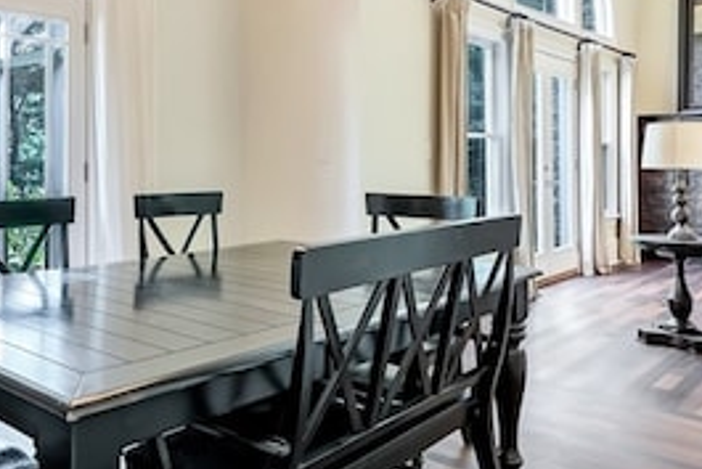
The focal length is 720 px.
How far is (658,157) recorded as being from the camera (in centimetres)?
506

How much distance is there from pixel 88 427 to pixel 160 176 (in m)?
3.21

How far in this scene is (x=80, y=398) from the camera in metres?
1.17

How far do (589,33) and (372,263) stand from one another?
22.7 feet

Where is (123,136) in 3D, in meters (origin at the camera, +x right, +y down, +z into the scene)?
(-1.26, -0.54, 3.80)

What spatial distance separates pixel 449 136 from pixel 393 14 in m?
0.91

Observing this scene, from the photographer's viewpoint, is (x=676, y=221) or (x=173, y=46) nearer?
(x=173, y=46)

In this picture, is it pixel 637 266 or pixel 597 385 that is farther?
pixel 637 266

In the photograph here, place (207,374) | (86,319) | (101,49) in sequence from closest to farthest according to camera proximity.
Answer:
(207,374), (86,319), (101,49)

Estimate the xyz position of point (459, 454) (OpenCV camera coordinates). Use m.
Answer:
(0.35, 0.80, 2.99)

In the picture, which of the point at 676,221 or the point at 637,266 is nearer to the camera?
the point at 676,221

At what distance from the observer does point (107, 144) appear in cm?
376

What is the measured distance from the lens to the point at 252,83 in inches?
185

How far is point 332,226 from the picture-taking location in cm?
446

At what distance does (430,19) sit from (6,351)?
14.0 feet

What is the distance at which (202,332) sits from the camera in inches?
63.9

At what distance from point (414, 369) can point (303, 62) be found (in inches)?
119

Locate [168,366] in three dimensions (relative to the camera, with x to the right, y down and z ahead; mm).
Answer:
(-354, 254, 1369)

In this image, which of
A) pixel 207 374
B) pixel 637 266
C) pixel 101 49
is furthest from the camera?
pixel 637 266

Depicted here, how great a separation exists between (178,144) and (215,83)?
20.4 inches

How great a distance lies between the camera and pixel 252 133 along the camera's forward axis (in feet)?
15.5

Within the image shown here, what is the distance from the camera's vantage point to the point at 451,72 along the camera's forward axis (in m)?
5.05

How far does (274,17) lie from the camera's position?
457 cm
